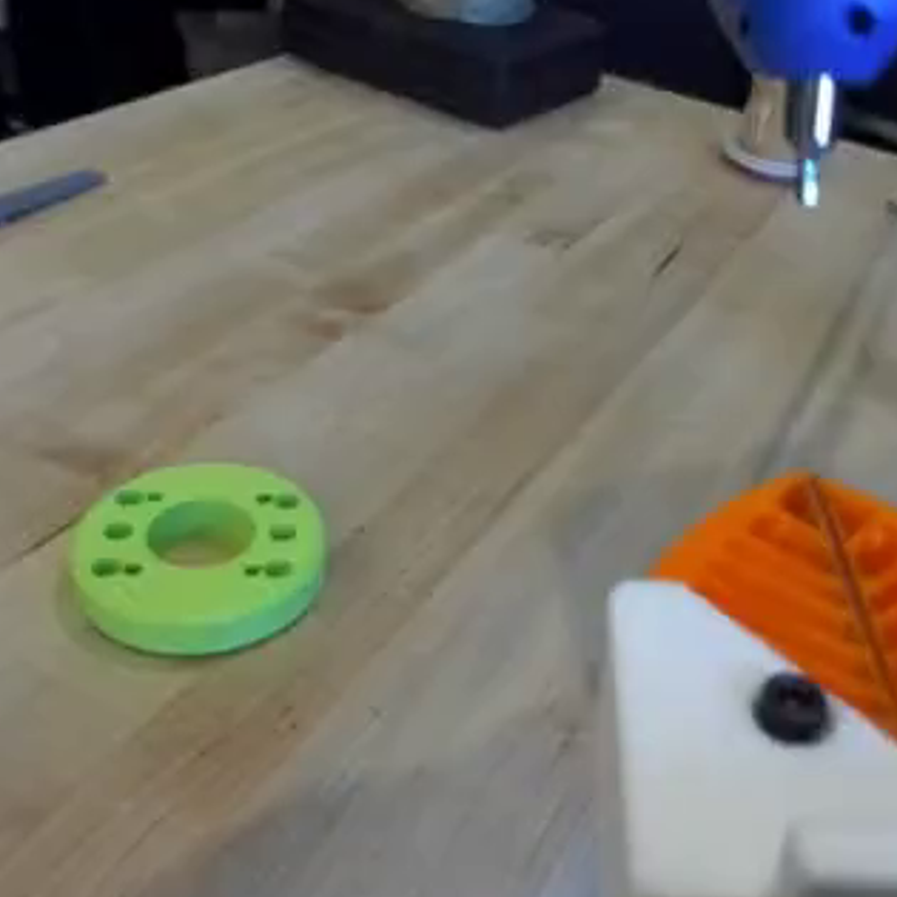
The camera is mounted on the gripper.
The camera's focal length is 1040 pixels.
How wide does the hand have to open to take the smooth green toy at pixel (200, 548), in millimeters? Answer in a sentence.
To fit around the smooth green toy at pixel (200, 548), the fingers should spread 86 millimeters.
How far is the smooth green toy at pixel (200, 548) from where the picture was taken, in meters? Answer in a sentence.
The depth of the smooth green toy at pixel (200, 548) is 0.396 meters.
